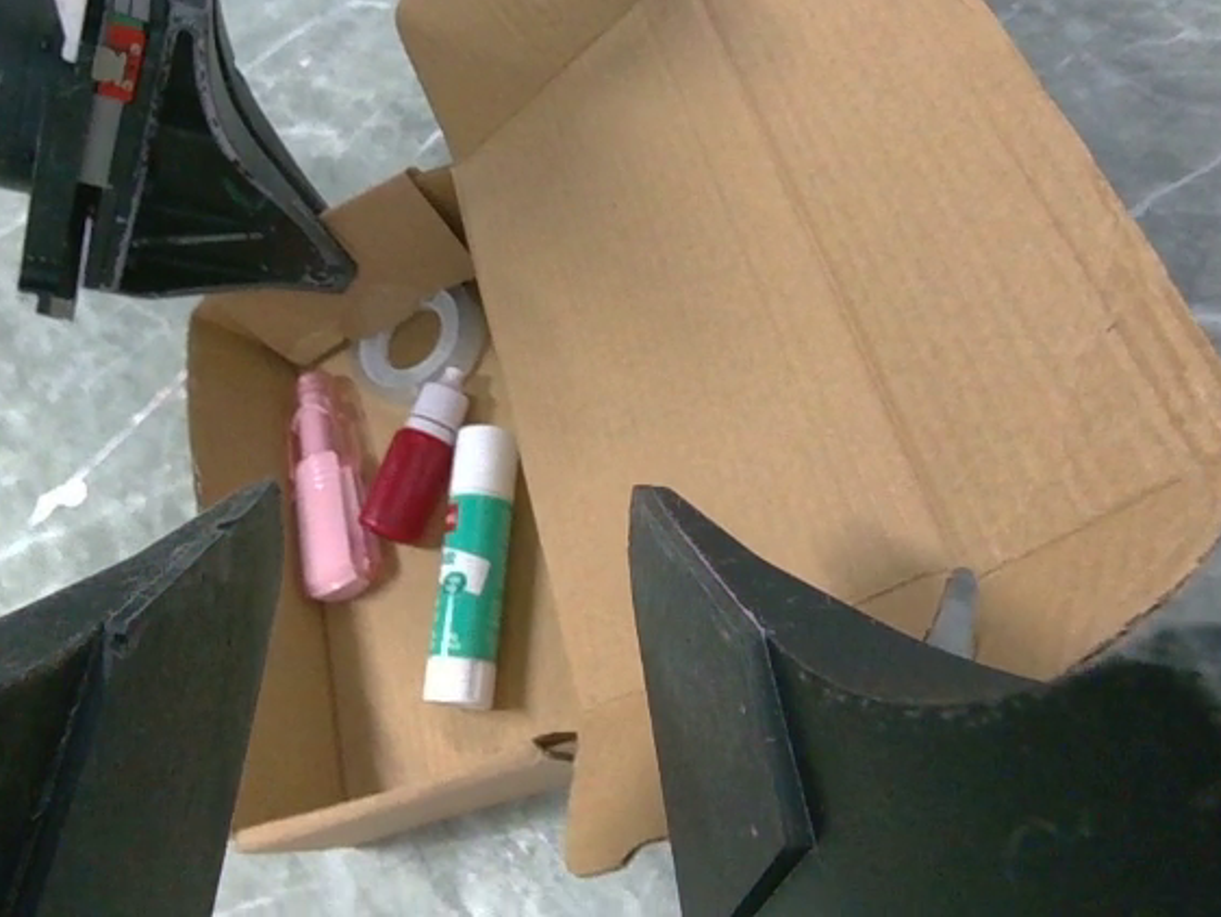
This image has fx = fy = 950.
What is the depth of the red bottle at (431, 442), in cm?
30.6
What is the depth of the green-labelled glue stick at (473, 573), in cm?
27.5
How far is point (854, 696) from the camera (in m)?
0.06
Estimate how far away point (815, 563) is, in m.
0.19
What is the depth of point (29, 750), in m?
0.07
